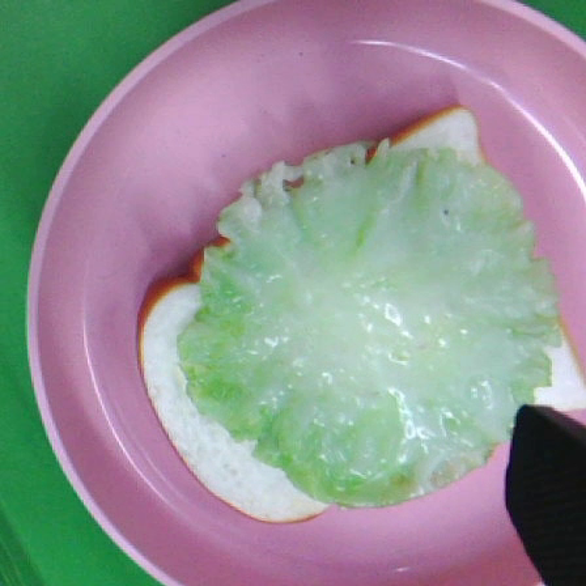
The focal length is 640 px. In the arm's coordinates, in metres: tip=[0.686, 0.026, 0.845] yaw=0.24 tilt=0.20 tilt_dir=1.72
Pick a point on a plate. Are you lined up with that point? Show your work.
Plate: pixel (270, 81)
Spot straight below the gripper: (238, 341)
Offset right in the picture ≈ 0.010 m
Offset up in the picture ≈ 0.081 m
Picture right, in the arm's axes = (cos(yaw), sin(yaw)) = (cos(0.24), sin(0.24)) = (0.971, 0.238)
Picture up, in the arm's axes = (-sin(yaw), cos(yaw)) = (-0.238, 0.971)
Move = offset right × picture right + offset up × picture up = 0.010 × (0.971, 0.238) + 0.081 × (-0.238, 0.971) = (-0.010, 0.081) m
Goal = tip + move = (0.686, 0.026) + (-0.010, 0.081) = (0.676, 0.107) m
Distance to move = √((-0.010)² + 0.081²) = 0.082 m
Lined up (within 0.02 m)? 0.082 ≥ 0.02, so no
